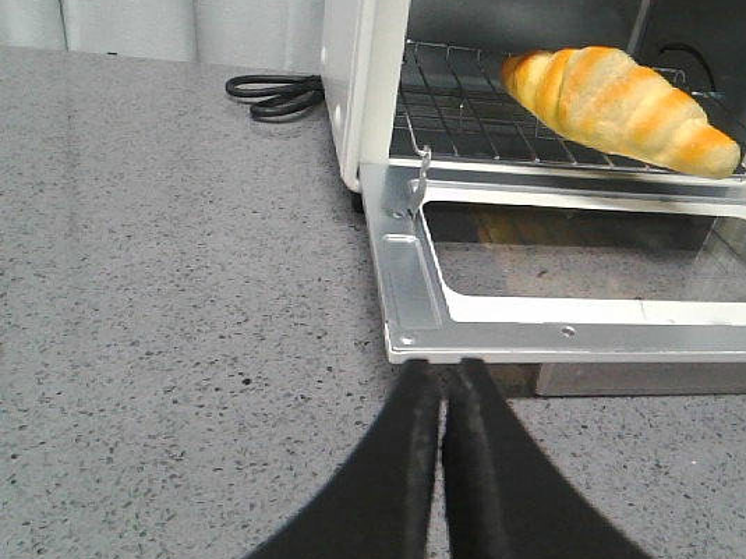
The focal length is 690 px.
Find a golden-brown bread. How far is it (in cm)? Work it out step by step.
Position in the image: (603, 101)
Edges: (505, 61), (737, 148)
Apparent span = √((737 - 505)² + (148 - 61)²) = 248 px
Physical span ≈ 15.0 cm
Depth = focal length · physical span / apparent span = 690 · 15.0 / 248 = 41.7 cm
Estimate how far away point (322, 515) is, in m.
0.07
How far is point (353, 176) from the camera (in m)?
0.40
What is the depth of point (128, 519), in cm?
23.6
